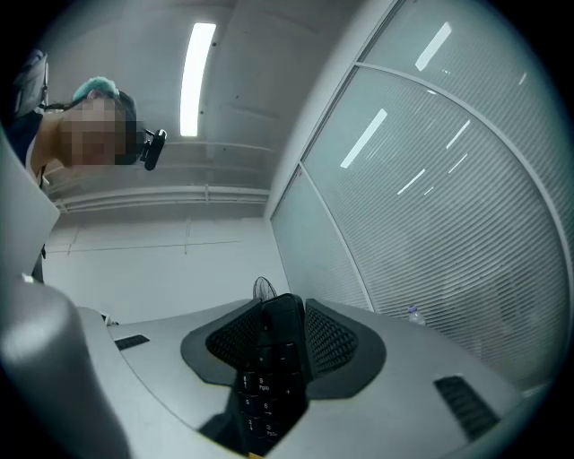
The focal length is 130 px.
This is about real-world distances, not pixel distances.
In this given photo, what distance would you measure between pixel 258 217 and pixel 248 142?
118.8cm

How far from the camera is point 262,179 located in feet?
7.649

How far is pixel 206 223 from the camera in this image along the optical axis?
5.951ft

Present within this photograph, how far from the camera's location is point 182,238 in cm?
156.2

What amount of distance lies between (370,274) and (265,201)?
181.6 centimetres

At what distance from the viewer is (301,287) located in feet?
4.673

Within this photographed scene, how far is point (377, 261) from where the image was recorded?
696 mm

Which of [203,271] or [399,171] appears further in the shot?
[203,271]

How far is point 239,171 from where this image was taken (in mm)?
2115

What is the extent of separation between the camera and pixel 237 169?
2.077 metres

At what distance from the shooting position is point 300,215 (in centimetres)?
140.4

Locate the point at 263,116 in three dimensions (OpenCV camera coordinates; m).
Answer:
(-0.333, -1.581, 1.551)

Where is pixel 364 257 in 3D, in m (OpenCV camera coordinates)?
(0.486, 0.173, 0.774)

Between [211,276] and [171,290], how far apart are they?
507 millimetres

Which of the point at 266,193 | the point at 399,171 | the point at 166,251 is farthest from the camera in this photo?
the point at 266,193

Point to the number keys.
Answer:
(268, 377)

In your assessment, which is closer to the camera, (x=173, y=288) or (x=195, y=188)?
(x=173, y=288)

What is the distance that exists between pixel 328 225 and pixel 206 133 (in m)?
1.984
